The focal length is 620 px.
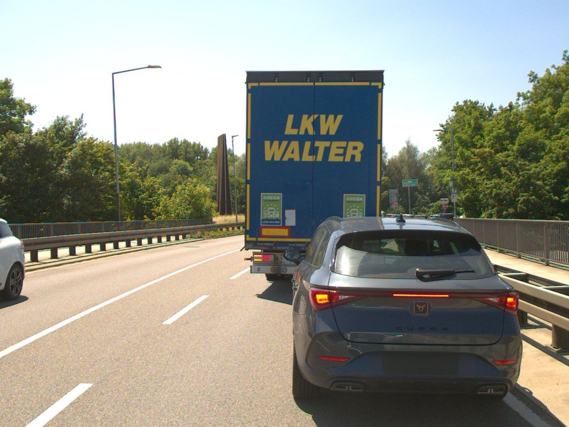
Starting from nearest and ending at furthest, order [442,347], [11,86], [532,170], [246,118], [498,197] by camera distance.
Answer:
[442,347], [246,118], [11,86], [532,170], [498,197]

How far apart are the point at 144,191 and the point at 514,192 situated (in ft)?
88.8

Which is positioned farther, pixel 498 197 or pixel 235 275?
pixel 498 197

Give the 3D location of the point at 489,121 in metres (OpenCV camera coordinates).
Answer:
(19.18, -8.19, 57.75)

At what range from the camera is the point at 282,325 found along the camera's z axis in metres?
8.42

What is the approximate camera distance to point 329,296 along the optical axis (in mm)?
4350

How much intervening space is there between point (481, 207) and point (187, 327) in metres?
43.6

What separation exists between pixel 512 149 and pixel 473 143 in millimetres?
5964

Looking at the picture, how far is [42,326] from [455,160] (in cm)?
5317

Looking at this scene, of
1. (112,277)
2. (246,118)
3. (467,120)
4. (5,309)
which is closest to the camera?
(5,309)

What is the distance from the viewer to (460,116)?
58768 mm

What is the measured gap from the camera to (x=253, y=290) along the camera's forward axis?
39.2 ft

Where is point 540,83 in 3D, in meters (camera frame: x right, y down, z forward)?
(26.51, -12.82, 63.85)

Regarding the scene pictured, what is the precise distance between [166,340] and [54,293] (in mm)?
5208

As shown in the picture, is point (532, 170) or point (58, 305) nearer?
point (58, 305)

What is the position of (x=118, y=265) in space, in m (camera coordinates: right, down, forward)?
(-4.86, 1.44, 18.16)

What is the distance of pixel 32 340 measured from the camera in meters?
7.26

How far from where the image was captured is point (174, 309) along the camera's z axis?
958 centimetres

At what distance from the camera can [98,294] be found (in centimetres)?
1147

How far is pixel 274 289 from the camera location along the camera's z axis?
485 inches

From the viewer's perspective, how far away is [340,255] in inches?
180

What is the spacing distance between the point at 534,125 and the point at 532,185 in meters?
10.4

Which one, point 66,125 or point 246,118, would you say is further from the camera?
point 66,125
